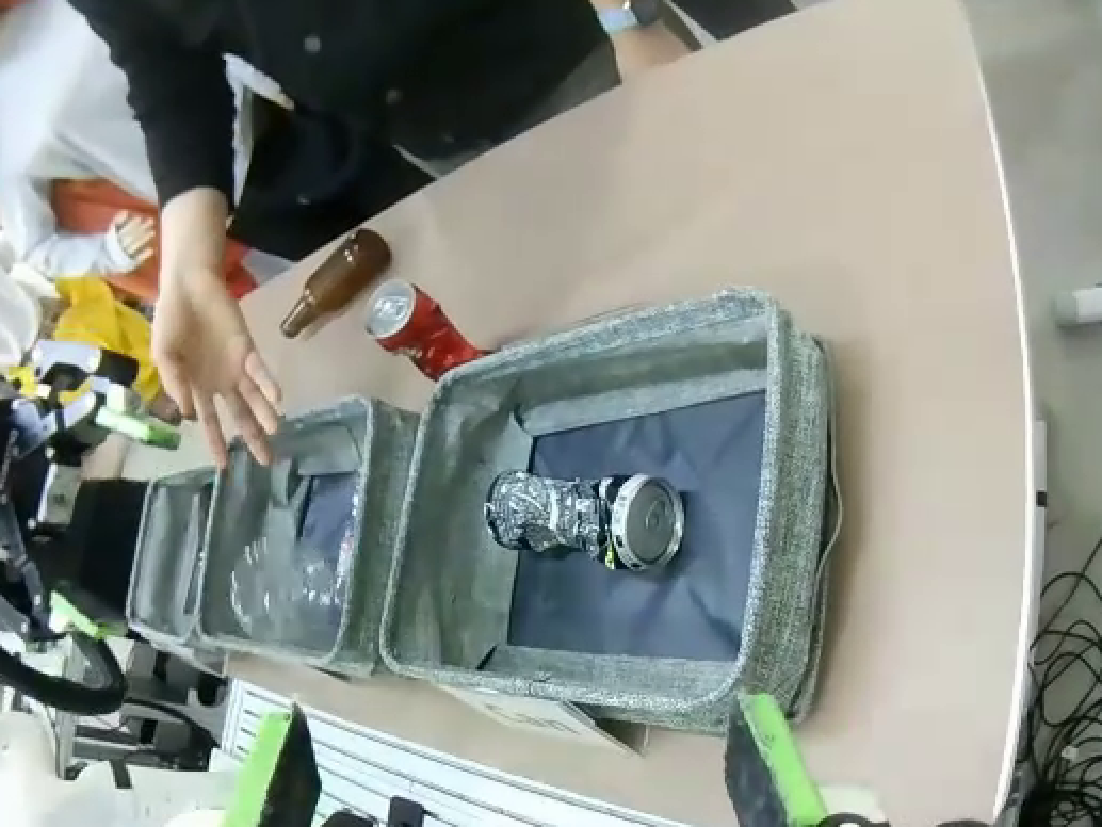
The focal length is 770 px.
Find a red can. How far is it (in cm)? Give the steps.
Pixel: (406, 320)
Edges: (400, 352), (441, 311)
Size in the image = sqrt((441 - 400)^2 + (352 - 311)^2) = 58 px
Actual size: about 4.5 cm
Distance = focal length * actual size / size in the image = 770 * 4.5 / 58 = 59.7 cm
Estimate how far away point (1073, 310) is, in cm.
96.6
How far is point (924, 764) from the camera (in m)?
0.321
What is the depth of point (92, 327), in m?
2.507
